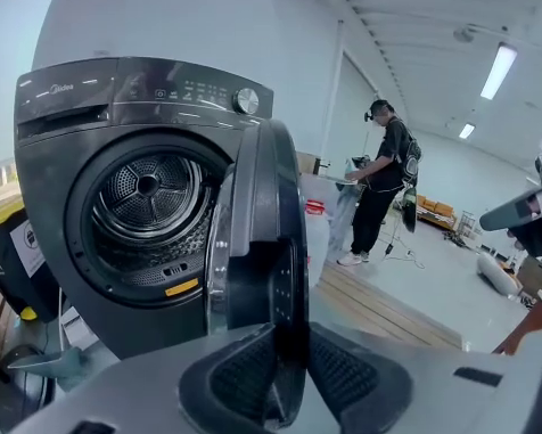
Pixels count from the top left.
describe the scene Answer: A dark grey front-loading Midea laundry machine stands on the left with its round door open, and the gripper's two dark jaws are at the bottom of the frame. Behind it is a large white room with strip lights on the ceiling, where someone in dark clothes with gear on their head and back is standing. Various items are scattered on the floor further back.
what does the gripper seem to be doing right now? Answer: It seems to be opening or closing the door of a front-loading laundry machine.
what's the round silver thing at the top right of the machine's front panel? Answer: It's a control knob.
What depth would a depth sensor at the camera report for the surface at (x=433, y=220) (centimetres)? Answer: 367.5
whether the surface at (x=311, y=253) is farther from the viewer than the perforated drum seen at (x=147, y=189)
Yes or no? Answer: Yes.
Who is nearer to the camera, the surface at (x=430, y=251) or the person seen at (x=387, y=177)? Answer: person seen at (x=387, y=177)
Measure the straight-line distance from the person seen at (x=387, y=177) to the surface at (x=323, y=284). Answer in centimetres. Answer: 107.0
